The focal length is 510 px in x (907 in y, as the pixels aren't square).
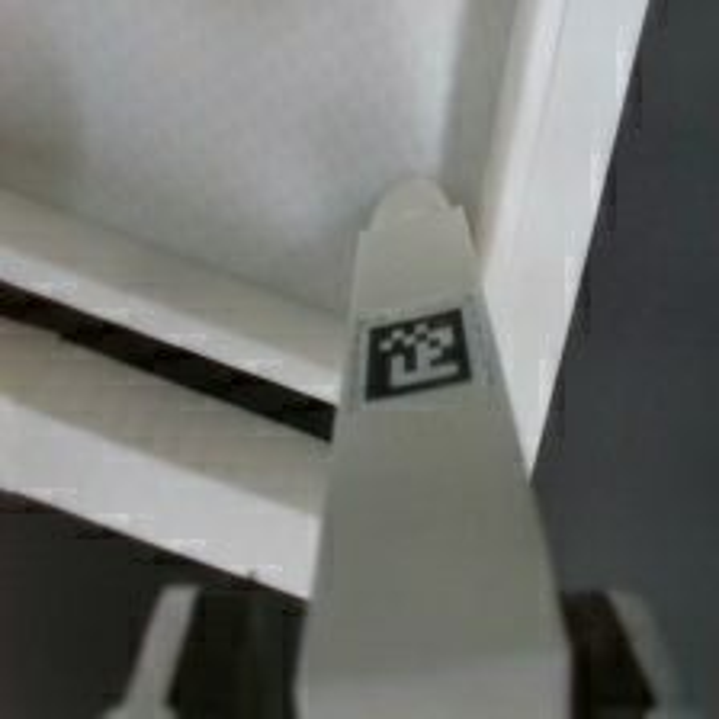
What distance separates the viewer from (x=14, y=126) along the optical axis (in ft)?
0.575

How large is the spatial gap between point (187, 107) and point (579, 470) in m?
0.164

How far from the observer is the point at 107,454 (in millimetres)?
171

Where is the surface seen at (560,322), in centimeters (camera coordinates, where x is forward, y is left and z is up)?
(15.6, -6.0, 0.5)

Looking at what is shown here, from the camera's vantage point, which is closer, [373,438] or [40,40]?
[373,438]

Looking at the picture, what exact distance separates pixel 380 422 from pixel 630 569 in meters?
0.164

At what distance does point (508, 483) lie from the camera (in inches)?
3.09

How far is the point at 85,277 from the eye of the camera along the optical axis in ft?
0.550

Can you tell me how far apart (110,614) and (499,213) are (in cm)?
19.3

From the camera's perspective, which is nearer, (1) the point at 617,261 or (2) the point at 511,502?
(2) the point at 511,502

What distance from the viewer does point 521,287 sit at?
0.154m

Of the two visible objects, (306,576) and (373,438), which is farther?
(306,576)

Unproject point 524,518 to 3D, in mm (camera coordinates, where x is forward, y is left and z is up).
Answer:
(74, -23, -13)

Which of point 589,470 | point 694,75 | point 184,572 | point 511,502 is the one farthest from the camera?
point 184,572

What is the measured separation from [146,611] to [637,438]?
0.688ft

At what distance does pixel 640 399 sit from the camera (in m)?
0.192

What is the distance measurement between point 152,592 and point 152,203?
10.1cm

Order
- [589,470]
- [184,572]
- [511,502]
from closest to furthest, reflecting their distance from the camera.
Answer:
[511,502] → [589,470] → [184,572]

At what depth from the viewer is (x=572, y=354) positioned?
0.620ft

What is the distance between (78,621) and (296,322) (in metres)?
0.138

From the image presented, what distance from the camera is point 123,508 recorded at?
0.576ft

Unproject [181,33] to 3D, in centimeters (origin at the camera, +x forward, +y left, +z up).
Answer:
(16.6, 6.0, 5.9)

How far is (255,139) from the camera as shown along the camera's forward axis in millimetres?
173
